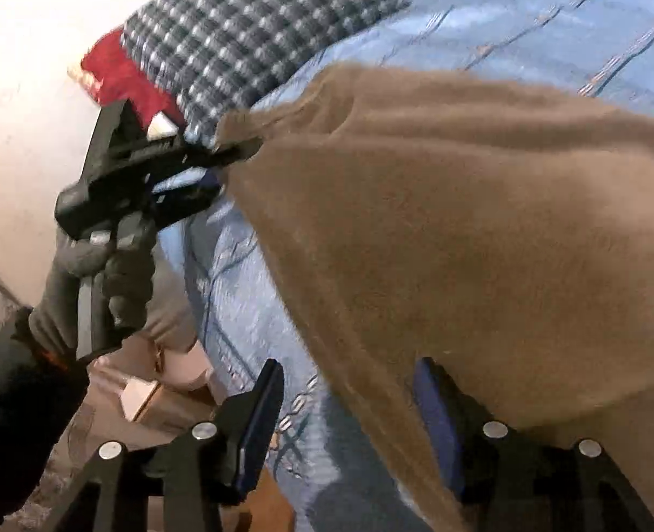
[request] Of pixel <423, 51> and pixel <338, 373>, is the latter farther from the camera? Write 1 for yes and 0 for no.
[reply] 0
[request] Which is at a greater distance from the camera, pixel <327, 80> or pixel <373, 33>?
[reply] pixel <373, 33>
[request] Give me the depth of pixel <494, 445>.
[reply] 6.5 centimeters
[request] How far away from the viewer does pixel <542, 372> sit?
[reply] 10.3 centimeters
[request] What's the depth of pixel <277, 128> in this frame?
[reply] 27.5 centimeters
